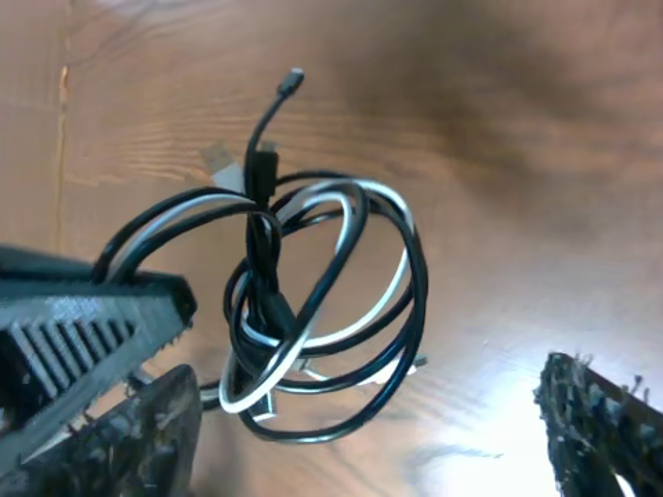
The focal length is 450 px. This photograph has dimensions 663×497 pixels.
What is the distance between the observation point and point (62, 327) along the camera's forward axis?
14.3 centimetres

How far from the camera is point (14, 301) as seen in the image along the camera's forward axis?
13.7 cm

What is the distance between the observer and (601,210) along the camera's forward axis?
24.9cm

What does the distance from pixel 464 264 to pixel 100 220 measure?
630 millimetres

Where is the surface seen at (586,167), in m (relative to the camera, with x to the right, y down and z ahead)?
(0.151, -0.048, 0.254)

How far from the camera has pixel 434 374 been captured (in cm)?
32.3

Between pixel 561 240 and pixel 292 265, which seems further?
pixel 292 265

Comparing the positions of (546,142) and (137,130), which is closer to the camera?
(546,142)

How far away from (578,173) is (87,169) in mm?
761

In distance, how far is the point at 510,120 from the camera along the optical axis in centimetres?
28.6

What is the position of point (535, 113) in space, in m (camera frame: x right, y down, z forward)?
(0.129, -0.085, 0.275)

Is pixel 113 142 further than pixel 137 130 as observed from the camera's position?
Yes

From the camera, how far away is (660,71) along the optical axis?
22.9cm

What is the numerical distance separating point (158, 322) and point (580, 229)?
0.764 feet

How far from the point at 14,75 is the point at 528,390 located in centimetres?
93.8

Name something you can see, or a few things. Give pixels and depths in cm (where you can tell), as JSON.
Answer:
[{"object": "worktop", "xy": [640, 207], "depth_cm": 23.6}, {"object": "cables", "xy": [322, 290]}]

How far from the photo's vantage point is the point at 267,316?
197 millimetres

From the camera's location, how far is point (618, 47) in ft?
0.80
